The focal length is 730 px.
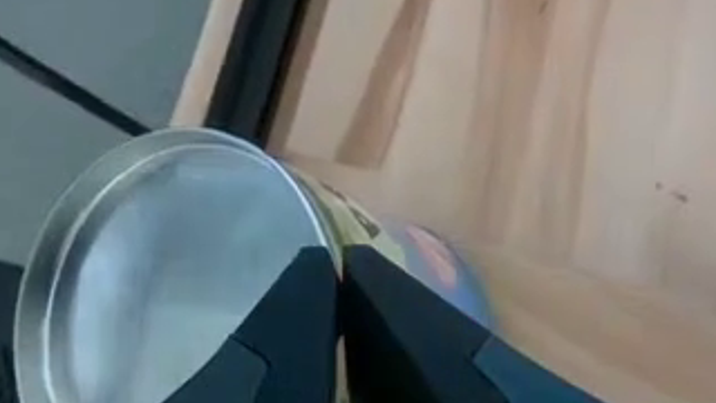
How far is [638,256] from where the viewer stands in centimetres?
24.3

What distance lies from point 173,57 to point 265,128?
99.8 centimetres

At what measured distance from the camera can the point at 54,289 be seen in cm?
12.6

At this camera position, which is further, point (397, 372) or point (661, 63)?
point (661, 63)

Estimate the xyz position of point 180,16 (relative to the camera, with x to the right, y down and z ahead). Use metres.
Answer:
(-0.315, -0.325, 1.232)

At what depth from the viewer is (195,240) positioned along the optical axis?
0.12 metres

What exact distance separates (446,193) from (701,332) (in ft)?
0.31

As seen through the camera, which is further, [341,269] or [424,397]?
[341,269]

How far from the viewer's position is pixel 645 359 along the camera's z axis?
7.73 inches

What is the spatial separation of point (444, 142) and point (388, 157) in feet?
0.07

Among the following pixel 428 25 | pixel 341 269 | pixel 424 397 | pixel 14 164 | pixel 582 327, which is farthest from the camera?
pixel 14 164

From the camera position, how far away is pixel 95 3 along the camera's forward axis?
4.211 feet

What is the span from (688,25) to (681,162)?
4.7cm

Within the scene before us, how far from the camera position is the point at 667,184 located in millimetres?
244

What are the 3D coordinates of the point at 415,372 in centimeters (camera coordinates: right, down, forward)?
(0.5, 1.6, 7.2)

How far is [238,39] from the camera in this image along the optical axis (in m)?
0.27

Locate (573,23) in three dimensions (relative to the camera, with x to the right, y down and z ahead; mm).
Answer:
(74, -62, 260)

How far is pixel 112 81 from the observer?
1.24 m

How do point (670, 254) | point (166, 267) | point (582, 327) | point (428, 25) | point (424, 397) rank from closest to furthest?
1. point (424, 397)
2. point (166, 267)
3. point (582, 327)
4. point (670, 254)
5. point (428, 25)

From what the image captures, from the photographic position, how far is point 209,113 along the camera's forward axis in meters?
0.27

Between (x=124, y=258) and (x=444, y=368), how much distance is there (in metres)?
0.07

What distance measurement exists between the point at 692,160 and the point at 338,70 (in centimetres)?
12.4

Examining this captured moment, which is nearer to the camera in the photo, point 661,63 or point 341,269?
point 341,269
